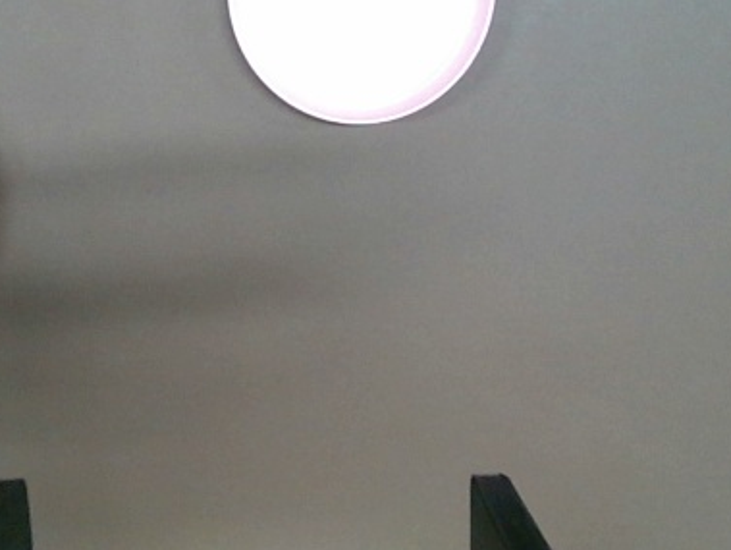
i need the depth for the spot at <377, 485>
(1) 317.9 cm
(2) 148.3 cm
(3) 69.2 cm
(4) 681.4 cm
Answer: 3
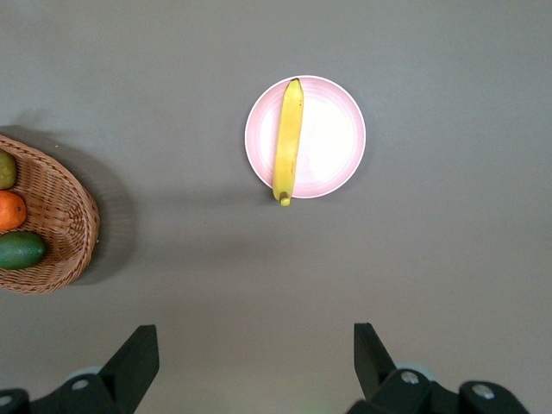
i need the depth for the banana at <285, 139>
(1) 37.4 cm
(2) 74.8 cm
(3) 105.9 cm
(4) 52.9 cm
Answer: 4
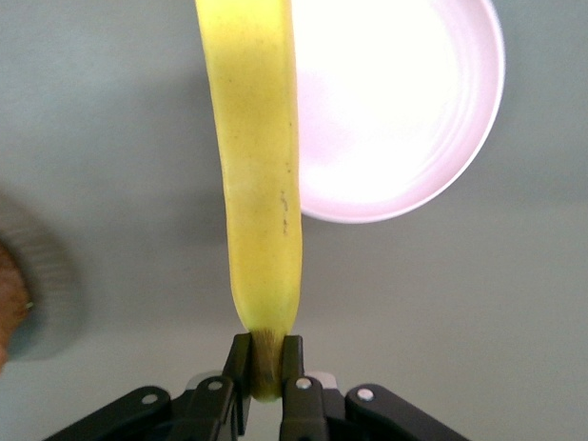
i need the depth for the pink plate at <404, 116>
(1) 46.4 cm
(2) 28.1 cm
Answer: 2
